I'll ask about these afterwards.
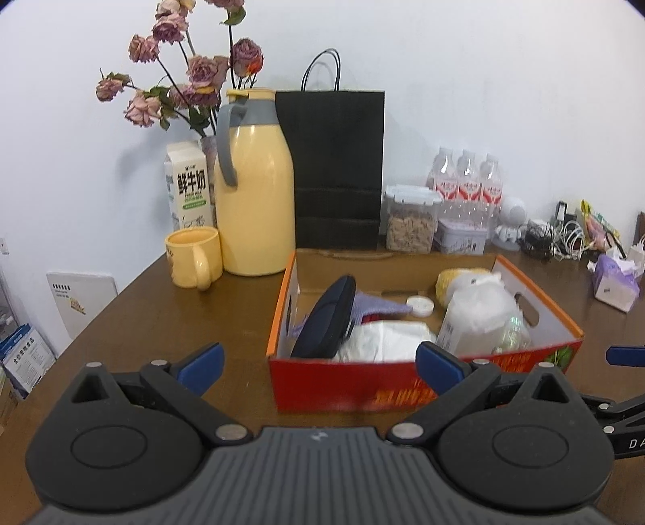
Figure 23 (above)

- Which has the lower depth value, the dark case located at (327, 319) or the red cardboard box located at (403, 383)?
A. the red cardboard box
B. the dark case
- A
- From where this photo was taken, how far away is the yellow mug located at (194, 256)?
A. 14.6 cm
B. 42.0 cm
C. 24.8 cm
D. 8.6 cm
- B
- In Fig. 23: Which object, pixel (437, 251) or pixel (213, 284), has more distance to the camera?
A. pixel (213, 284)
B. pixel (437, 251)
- B
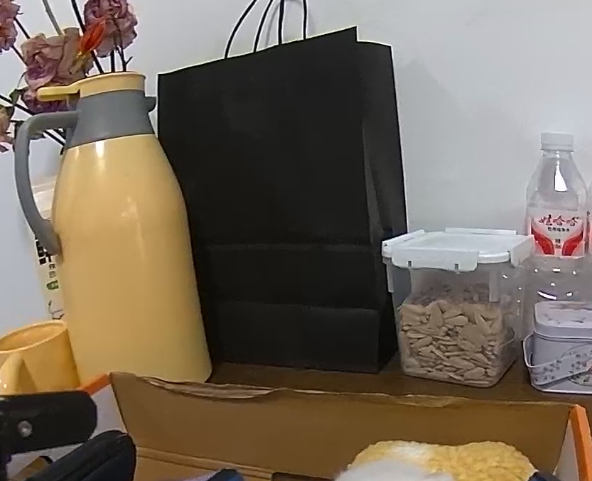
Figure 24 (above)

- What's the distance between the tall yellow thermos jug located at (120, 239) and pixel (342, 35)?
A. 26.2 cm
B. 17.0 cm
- A
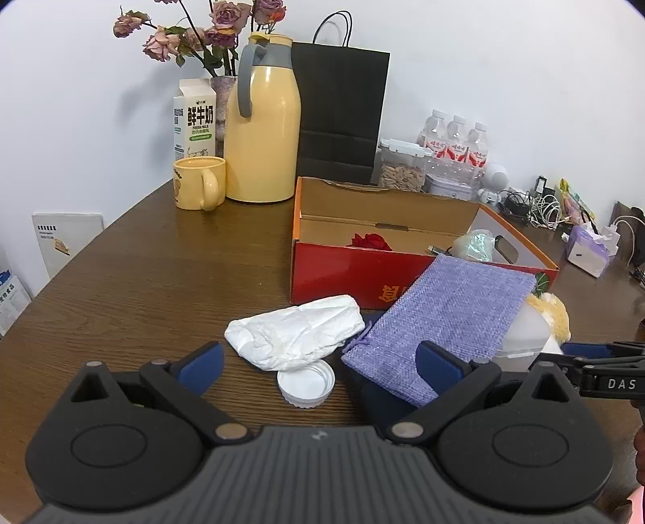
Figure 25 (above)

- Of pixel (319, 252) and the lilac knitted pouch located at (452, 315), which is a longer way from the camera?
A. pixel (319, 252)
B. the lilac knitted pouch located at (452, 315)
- A
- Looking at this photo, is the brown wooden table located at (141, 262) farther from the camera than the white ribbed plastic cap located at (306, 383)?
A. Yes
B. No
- A
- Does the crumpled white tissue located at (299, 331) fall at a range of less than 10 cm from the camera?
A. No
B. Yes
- A
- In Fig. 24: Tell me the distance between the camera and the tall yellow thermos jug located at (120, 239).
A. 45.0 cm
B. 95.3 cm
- A
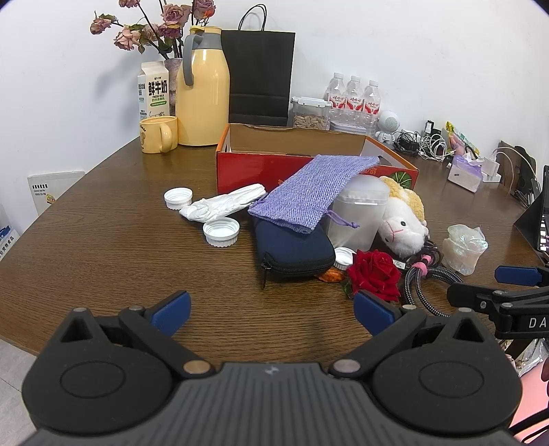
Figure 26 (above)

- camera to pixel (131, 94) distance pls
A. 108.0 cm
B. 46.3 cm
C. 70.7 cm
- C
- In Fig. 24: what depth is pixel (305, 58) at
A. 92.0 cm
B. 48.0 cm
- B
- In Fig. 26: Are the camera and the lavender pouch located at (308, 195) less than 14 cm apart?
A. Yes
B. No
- B
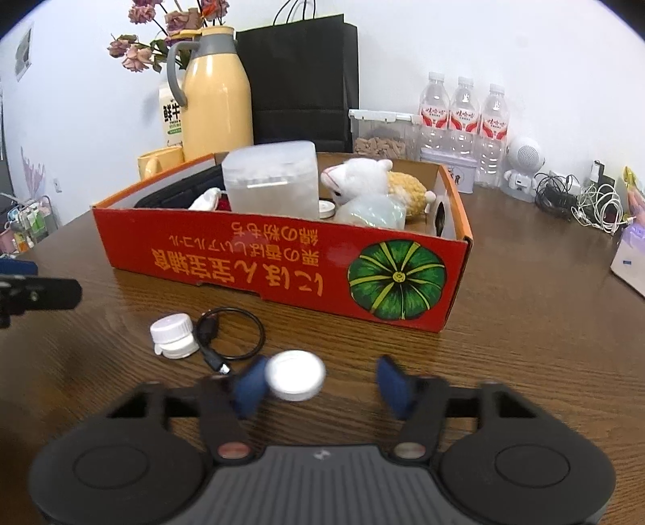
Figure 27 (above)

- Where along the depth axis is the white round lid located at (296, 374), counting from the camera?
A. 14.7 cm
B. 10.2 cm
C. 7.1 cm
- A
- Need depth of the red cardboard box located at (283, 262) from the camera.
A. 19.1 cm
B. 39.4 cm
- A
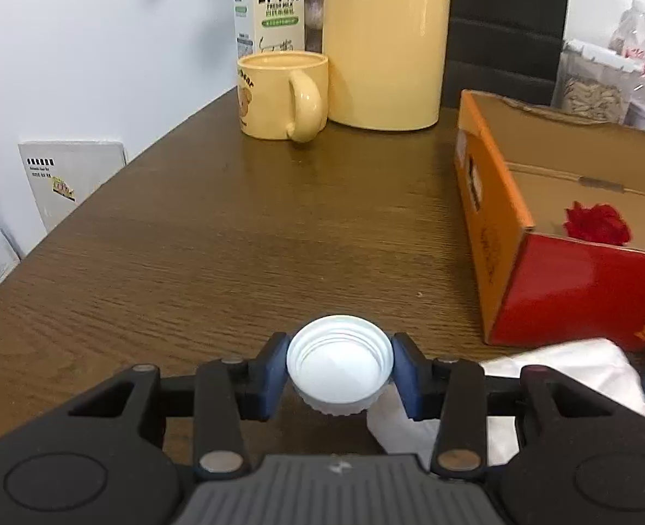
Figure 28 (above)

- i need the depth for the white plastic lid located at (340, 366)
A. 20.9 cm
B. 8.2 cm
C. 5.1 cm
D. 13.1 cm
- D
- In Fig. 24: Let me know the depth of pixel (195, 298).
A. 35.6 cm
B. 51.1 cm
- B
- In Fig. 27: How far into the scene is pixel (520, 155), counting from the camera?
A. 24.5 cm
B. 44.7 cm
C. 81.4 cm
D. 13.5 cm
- B
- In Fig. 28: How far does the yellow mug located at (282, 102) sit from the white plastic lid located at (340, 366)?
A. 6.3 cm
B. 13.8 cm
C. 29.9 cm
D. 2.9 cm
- C
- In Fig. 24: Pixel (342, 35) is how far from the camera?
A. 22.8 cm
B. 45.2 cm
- B
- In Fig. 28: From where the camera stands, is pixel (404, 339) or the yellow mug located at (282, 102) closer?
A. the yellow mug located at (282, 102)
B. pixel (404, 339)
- B
